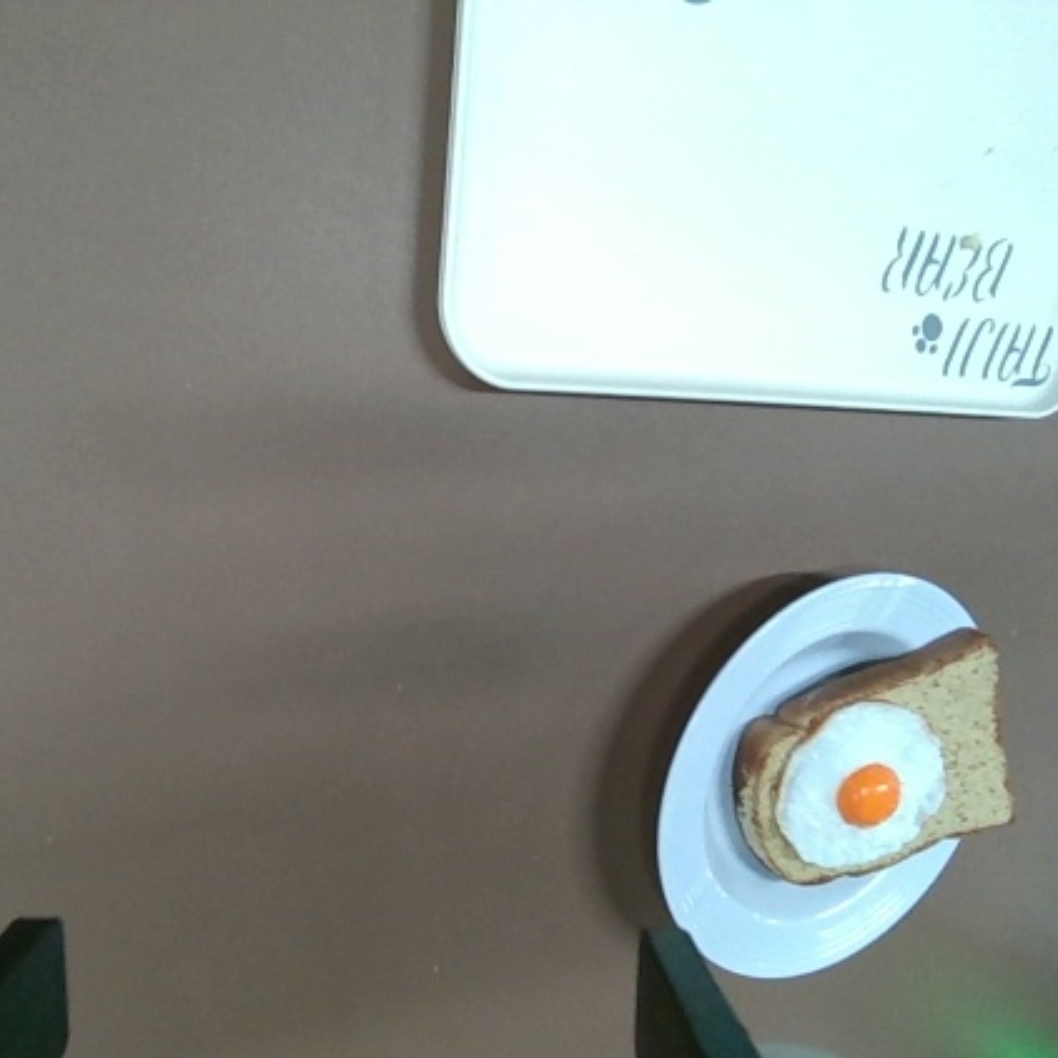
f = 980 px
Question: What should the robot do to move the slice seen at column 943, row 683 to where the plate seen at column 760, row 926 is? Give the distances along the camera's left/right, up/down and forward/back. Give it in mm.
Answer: Left 84 mm; down 127 mm; forward 20 mm

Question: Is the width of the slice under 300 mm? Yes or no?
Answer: Yes

